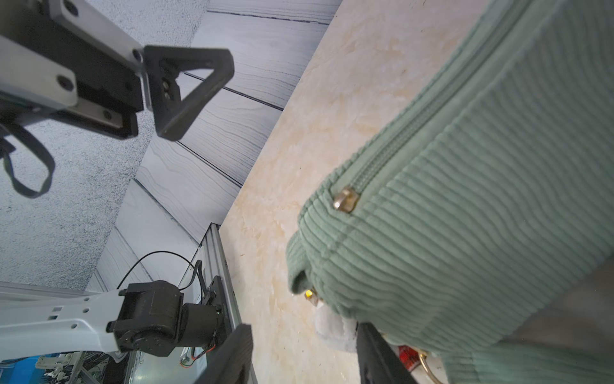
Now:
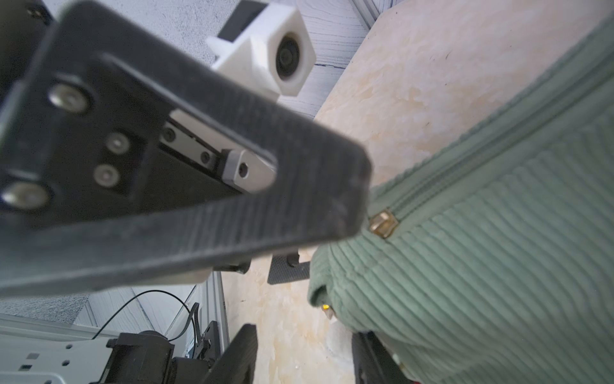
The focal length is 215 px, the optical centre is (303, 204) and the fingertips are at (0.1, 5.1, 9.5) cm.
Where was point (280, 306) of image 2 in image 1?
[276, 252]
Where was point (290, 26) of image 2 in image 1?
out of view
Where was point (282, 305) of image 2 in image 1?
[278, 250]
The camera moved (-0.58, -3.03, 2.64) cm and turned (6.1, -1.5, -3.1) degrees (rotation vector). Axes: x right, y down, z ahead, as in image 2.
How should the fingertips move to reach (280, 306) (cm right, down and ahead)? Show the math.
In image 1: (276, 252)
Lens distortion: small, but non-square pixels can throw off triangulation
Estimated depth ≈ 30.1 cm
Right of the camera ≈ -3.3 cm
Down from the camera ≈ 13.3 cm
Offset = (right, down, depth) − fingertips = (-3.3, 13.3, 30.1) − (0.1, 5.1, 9.5) = (-3.4, 8.2, 20.6) cm
Between the fingers? no
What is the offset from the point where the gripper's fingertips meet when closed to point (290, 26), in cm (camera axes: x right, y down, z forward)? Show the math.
In image 1: out of view, so can't triangulate
Estimated depth ≈ 10.4 cm
Right of the camera ≈ -0.6 cm
Down from the camera ≈ -8.0 cm
Offset = (right, down, depth) − fingertips = (-0.6, -8.0, 10.4) − (0.1, 5.1, 9.5) = (-0.7, -13.1, 0.9) cm
Between the fingers? no
